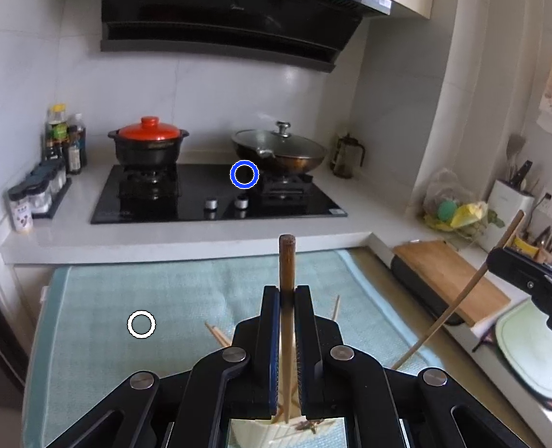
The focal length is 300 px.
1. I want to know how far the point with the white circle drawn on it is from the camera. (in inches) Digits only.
20.3
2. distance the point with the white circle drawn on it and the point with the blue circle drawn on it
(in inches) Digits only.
28.6
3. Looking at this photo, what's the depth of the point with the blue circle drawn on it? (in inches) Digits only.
44.0
